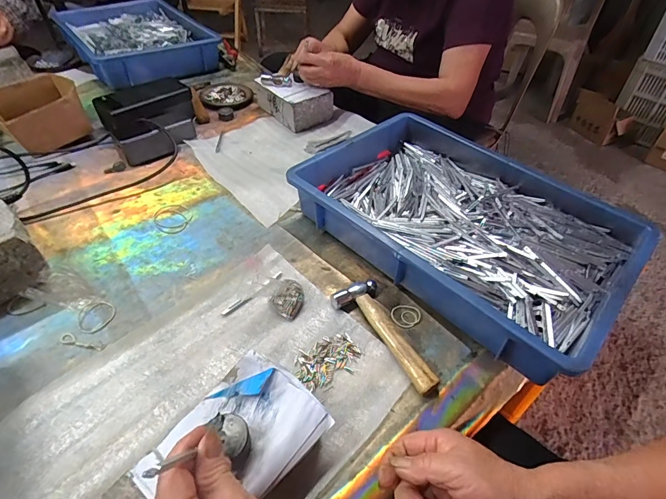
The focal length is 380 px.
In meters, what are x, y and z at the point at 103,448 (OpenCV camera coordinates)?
(-0.201, 0.174, 0.358)

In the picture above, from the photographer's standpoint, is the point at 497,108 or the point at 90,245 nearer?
the point at 90,245

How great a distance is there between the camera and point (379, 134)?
645 mm

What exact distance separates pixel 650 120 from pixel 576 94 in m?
0.29

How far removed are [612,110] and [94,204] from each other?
1.78 metres

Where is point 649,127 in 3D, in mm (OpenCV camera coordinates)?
(1267, -489, 1429)

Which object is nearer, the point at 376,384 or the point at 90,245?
the point at 376,384

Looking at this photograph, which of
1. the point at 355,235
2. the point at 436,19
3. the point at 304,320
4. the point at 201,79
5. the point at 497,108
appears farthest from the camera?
the point at 497,108

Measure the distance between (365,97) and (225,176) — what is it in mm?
338

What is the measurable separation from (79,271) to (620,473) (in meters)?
0.60

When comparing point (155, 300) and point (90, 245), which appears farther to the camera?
point (90, 245)

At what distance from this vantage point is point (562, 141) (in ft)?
5.14

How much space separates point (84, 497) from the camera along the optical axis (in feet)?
1.10

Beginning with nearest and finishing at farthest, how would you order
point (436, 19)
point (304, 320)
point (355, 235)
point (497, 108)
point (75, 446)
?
point (75, 446) < point (304, 320) < point (355, 235) < point (436, 19) < point (497, 108)

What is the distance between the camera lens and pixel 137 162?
26.24 inches

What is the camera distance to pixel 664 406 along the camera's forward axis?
0.86 metres

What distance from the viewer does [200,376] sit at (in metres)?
0.41

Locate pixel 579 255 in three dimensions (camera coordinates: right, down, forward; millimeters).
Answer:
(315, 8, 468)

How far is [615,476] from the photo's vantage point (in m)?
0.28

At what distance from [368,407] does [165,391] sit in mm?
203

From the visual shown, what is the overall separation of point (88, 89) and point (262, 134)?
16.69 inches

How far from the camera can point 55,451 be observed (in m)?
0.35

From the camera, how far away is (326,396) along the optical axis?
0.41m
